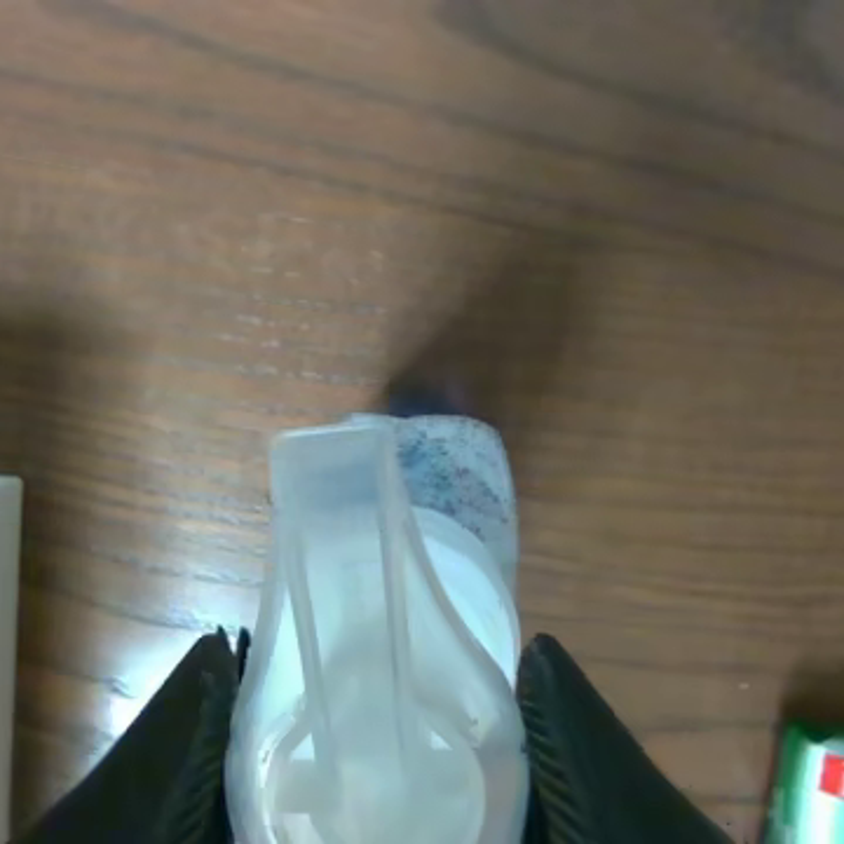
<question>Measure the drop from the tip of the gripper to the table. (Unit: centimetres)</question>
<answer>Roughly 14.9 centimeters.</answer>
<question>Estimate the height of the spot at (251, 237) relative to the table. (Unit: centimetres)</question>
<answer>Roughly 0.0 centimeters.</answer>
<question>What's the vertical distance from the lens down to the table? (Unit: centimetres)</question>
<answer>Roughly 24.2 centimeters.</answer>
